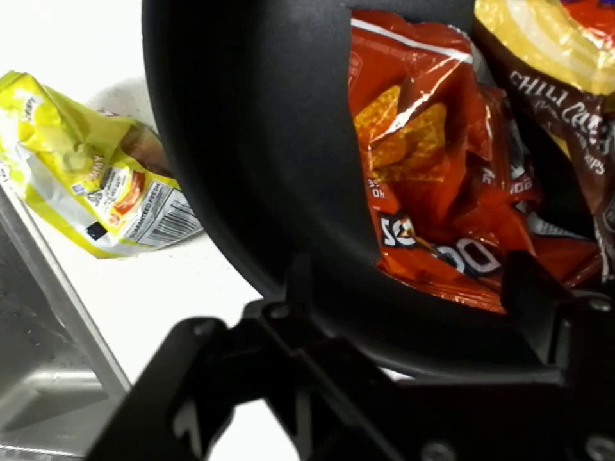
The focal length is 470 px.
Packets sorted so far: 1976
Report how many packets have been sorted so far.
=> So far, 1976 packets have been sorted.
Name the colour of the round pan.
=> Black
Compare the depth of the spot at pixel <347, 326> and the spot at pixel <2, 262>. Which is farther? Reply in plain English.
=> My answer is the spot at pixel <2, 262>.
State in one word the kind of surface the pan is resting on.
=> Countertop
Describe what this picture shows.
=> A black pan holding a red snack bag and a brown chip bag sits on a white surface, with a yellow packet beside it, a metal sink at the left and a black gripper in front.
